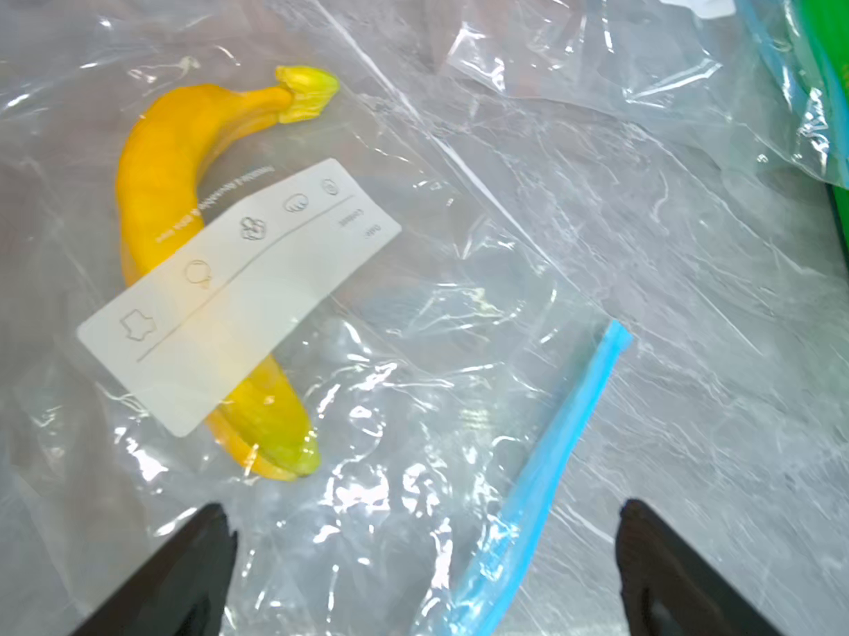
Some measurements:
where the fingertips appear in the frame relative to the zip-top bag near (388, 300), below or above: below
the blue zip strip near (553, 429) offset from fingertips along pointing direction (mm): 128
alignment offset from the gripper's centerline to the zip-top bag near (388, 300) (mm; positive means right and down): (-22, 50)
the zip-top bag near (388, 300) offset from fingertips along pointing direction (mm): 165
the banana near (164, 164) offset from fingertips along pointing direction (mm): 139
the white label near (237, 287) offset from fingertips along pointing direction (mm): 99
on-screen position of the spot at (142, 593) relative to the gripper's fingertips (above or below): below
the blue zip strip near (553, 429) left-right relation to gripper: right
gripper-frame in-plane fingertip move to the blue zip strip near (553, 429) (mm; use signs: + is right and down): (69, 105)
